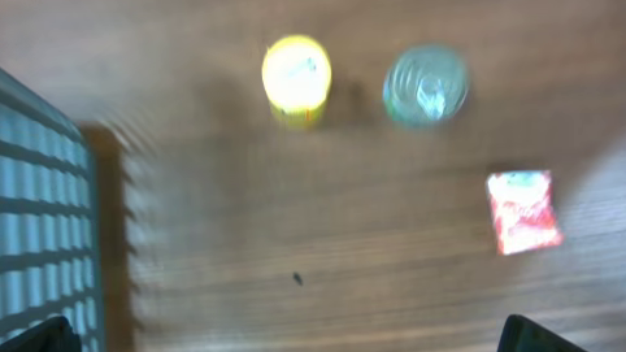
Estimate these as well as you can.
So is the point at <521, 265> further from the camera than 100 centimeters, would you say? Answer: no
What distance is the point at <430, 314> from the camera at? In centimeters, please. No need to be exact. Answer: Depth: 42 centimeters.
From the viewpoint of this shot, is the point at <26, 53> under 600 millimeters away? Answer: yes
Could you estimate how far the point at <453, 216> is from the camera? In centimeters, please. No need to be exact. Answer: The depth is 43 centimeters.
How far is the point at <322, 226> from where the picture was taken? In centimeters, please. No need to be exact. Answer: 43 centimeters or so.
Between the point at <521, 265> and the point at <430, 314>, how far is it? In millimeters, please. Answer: Roughly 102 millimeters.
